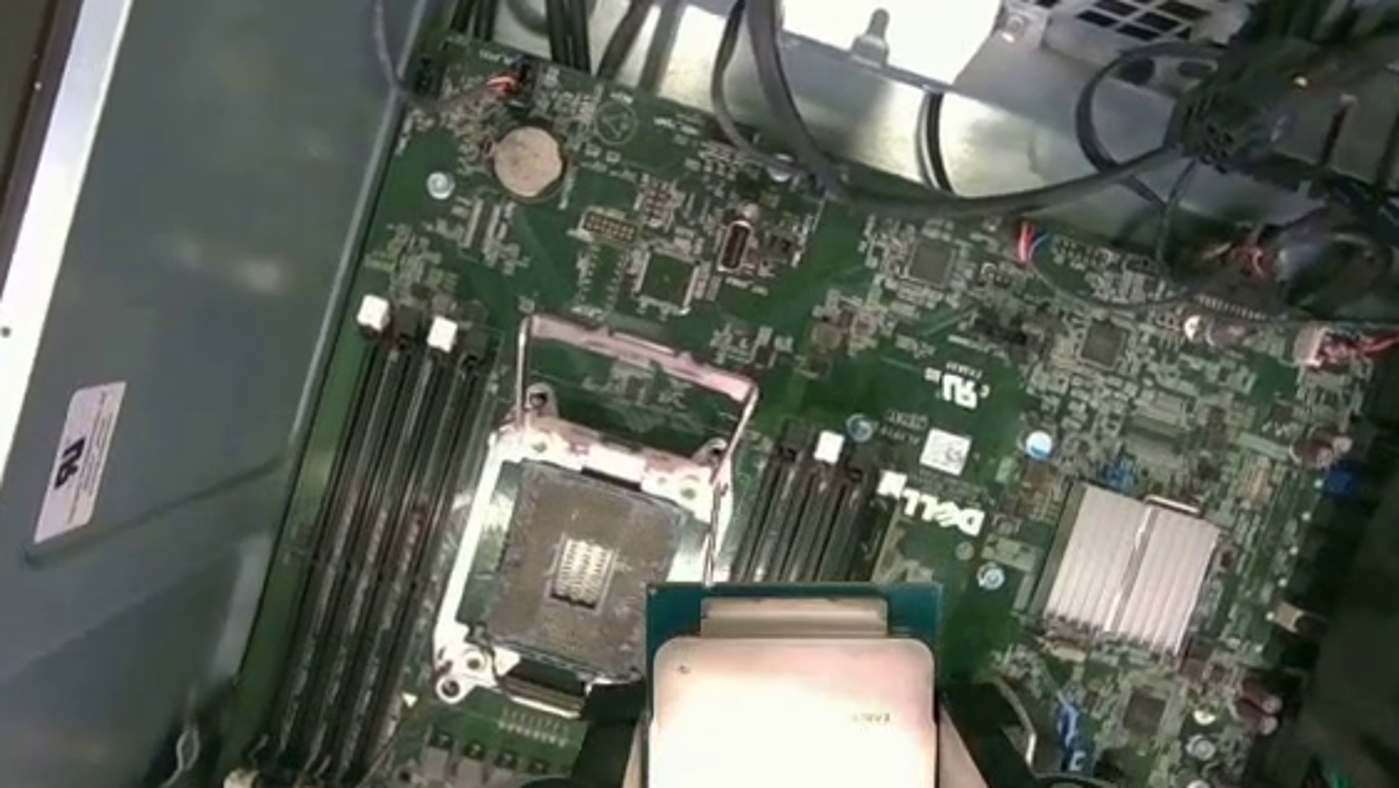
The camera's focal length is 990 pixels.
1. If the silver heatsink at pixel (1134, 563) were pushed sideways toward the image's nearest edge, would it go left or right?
right
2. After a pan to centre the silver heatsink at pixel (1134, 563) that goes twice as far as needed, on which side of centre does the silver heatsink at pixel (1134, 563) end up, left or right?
left
